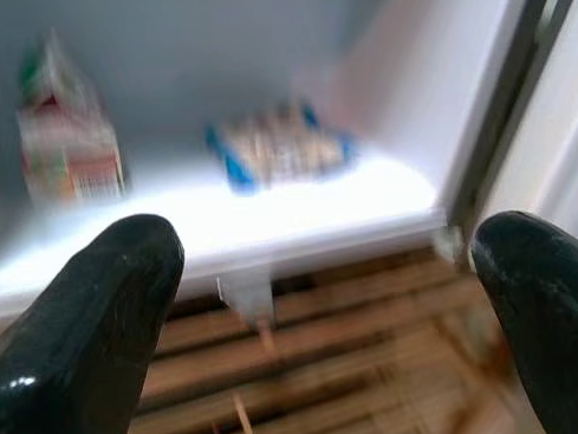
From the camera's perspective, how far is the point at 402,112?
1.347ft

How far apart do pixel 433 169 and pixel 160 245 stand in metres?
0.340

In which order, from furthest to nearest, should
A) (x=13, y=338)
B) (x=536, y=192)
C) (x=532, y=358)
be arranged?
1. (x=536, y=192)
2. (x=532, y=358)
3. (x=13, y=338)

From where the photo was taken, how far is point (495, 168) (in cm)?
34.2

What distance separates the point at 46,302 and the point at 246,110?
0.438 m

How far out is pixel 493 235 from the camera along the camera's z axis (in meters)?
0.097

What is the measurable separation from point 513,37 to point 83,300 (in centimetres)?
32.3

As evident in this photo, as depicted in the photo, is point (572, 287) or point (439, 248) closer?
point (572, 287)

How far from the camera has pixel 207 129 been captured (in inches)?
17.93

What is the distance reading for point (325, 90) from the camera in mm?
496

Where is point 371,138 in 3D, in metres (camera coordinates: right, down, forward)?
(0.078, -0.074, 0.452)

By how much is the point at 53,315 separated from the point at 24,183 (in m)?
0.357

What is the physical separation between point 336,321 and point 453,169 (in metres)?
0.149

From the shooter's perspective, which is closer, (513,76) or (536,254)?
(536,254)

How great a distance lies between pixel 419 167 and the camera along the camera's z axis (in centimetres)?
40.6

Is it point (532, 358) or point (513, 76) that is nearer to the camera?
point (532, 358)

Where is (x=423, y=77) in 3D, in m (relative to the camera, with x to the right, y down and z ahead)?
(0.107, -0.111, 0.378)

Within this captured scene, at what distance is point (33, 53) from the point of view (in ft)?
1.218

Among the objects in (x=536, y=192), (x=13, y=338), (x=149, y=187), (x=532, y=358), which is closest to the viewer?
(x=13, y=338)

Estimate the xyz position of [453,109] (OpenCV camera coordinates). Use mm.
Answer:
(124, -82, 361)

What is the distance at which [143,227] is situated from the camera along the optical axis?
0.090 meters

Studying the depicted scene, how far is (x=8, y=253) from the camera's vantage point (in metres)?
0.322
